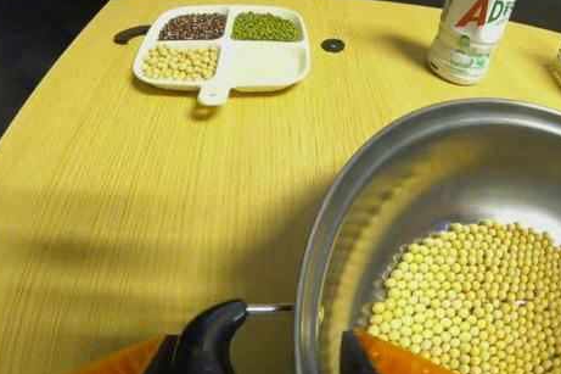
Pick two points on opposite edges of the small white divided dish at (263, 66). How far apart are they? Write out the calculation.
Actual span ≈ 16.4 cm
Opposite edges: (136, 55), (309, 55)
Span in pixels = 309 − 136 = 173 px
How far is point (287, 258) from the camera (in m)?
0.219
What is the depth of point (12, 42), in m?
0.543
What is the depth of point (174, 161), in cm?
27.0
